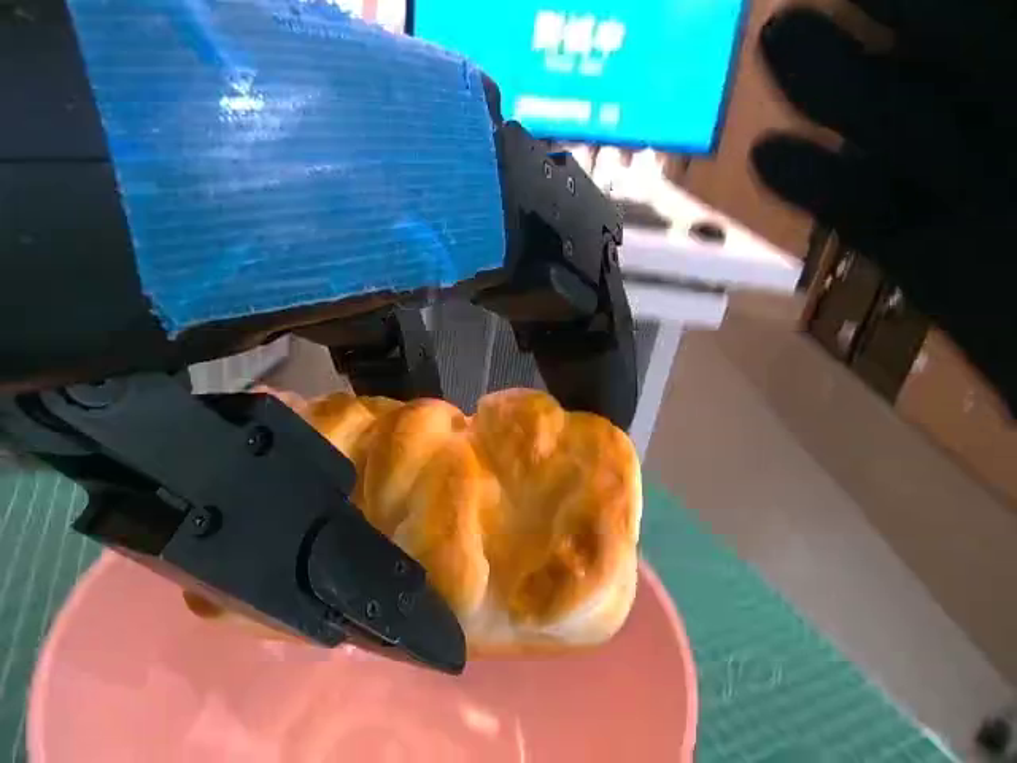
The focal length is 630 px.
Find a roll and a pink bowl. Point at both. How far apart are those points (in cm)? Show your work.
Roll: pixel (509, 526), depth ~ 13.4 cm
Pink bowl: pixel (604, 717), depth ~ 22.4 cm
Difference across the image ~ 9.6 cm
Depth difference = 22.4 - 13.4 = 9.0 cm
Total distance = sqrt(difference across the image**2 + depth difference**2) = sqrt(9.6**2 + 9.0**2) = 13.2 cm
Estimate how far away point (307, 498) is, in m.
0.094
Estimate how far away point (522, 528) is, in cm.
13.4
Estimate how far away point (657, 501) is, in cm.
44.3
